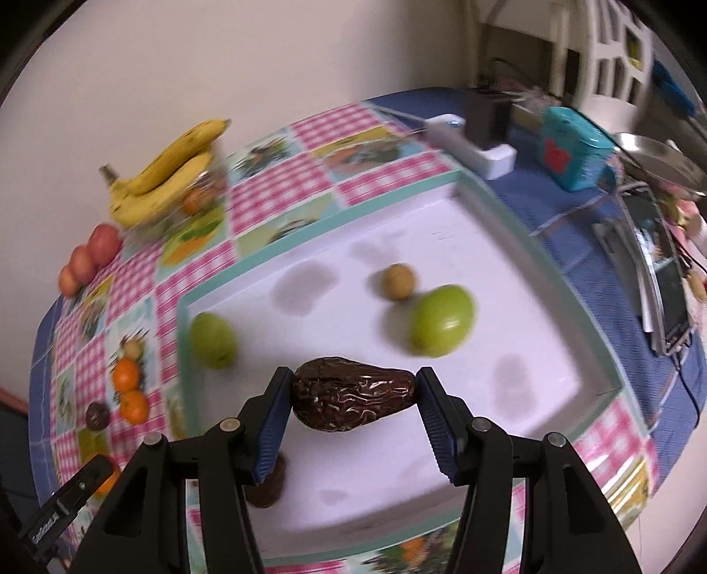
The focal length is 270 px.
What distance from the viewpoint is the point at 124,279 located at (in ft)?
0.999

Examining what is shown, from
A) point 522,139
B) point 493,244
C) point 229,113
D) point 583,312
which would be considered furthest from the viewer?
point 229,113

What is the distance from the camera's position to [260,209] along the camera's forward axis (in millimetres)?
283

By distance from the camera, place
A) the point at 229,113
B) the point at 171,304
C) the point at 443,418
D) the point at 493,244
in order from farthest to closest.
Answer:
the point at 229,113 → the point at 171,304 → the point at 493,244 → the point at 443,418

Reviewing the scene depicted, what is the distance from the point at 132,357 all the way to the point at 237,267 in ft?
0.549

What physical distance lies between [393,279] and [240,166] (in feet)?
1.115

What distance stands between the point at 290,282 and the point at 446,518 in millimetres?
214

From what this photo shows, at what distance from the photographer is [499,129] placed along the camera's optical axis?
211 millimetres

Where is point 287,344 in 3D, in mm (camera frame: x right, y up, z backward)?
(-51, -32, -206)

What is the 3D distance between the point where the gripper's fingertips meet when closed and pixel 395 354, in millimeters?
63

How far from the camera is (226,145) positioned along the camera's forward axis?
384mm

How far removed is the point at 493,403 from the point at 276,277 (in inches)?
8.03

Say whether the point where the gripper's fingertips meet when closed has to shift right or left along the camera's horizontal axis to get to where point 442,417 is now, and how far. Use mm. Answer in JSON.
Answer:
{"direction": "right", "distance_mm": 28}

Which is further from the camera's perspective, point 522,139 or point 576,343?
point 522,139

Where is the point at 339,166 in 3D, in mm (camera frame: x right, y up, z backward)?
(-15, 161, -291)

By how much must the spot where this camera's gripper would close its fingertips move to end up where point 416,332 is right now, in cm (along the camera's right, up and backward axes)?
(3.8, 1.9, -3.3)

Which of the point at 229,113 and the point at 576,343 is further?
the point at 229,113

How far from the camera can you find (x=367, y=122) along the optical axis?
35.1cm

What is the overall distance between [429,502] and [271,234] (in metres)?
0.268

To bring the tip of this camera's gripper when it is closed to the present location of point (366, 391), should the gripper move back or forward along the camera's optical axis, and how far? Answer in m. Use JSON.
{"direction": "back", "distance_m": 0.031}

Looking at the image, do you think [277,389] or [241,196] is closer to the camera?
[277,389]

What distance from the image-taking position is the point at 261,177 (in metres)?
0.332

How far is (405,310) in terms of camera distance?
198 mm

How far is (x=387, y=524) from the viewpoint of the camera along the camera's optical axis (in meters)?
0.133

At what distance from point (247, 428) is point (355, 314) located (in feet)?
0.461

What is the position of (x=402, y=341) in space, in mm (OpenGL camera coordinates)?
(36, -27, -188)

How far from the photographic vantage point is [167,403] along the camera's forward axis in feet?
0.673
